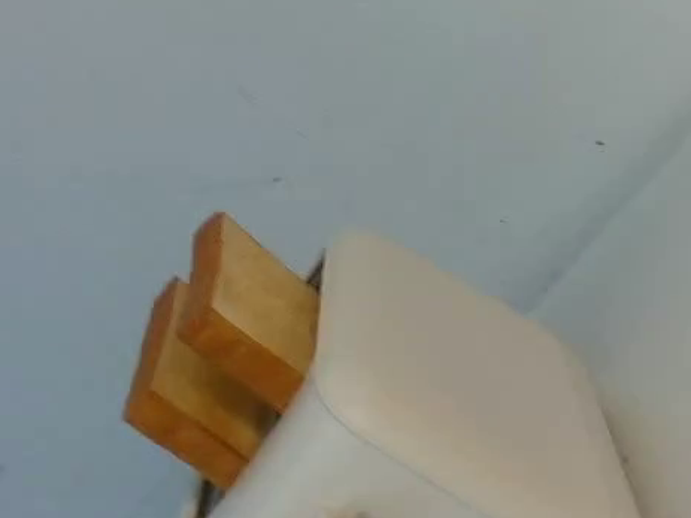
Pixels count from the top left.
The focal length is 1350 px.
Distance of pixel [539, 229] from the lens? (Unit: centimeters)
82.6 centimeters
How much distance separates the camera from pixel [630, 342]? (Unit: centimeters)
70.7 centimeters
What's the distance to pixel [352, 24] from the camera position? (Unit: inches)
30.7 inches
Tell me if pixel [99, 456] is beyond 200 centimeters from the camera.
No
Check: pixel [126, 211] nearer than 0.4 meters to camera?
No
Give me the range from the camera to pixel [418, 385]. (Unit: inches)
20.9 inches
